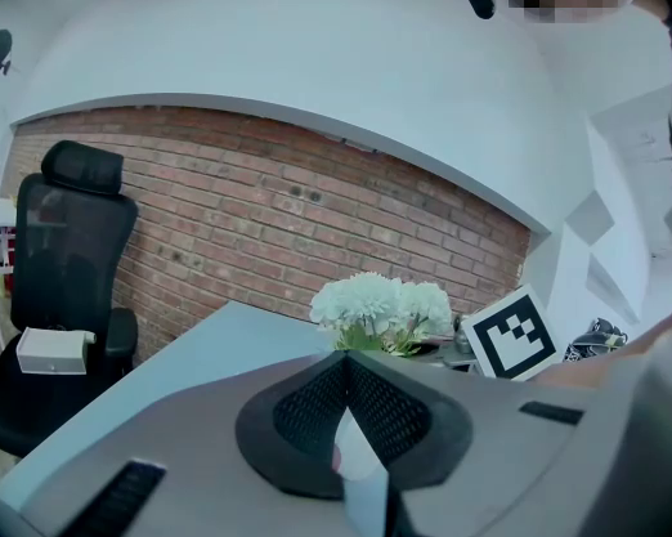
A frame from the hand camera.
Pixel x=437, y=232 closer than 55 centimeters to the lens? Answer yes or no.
No
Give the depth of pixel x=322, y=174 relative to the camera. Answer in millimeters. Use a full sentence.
The camera sees pixel x=322, y=174 at a depth of 644 millimeters.
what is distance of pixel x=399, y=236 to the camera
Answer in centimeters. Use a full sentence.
Pixel x=399, y=236 sits 69.5 centimeters from the camera.
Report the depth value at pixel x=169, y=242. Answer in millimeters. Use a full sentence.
Pixel x=169, y=242 is at a depth of 626 millimeters.
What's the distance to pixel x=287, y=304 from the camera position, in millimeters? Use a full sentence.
Relative to the camera, pixel x=287, y=304 sits at a depth of 691 millimeters.
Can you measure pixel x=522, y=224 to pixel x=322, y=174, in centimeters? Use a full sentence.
The distance of pixel x=522, y=224 from pixel x=322, y=174 is about 100.4 centimeters.
